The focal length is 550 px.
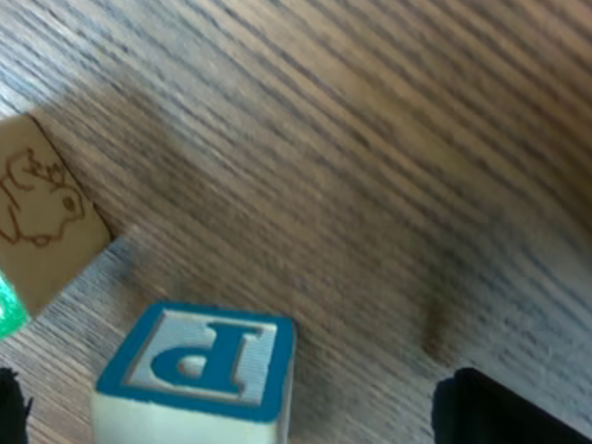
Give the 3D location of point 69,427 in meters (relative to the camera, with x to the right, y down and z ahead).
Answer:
(-0.053, 0.049, 0.125)

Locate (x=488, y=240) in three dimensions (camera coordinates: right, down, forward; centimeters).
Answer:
(3.2, 0.3, 9.7)

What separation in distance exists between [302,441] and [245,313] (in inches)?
1.30

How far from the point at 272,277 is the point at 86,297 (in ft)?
0.130

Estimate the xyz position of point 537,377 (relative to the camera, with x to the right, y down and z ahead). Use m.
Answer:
(0.044, 0.029, 0.106)

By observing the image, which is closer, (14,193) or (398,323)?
(14,193)

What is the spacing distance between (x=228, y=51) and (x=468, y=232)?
0.051 m

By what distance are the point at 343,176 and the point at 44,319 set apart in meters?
0.071

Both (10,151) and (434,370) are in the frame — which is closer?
(10,151)

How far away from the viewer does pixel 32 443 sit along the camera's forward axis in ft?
0.422

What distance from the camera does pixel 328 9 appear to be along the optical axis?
0.086 meters

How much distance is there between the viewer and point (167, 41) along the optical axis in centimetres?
9.0

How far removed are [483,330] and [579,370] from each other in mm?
19

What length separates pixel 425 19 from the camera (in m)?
0.085

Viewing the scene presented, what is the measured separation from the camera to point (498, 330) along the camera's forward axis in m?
0.104

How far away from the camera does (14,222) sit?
80 mm

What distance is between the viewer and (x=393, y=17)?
85mm

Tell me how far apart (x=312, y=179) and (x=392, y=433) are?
0.184 ft

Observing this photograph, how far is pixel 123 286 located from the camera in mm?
108

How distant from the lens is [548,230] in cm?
9.6
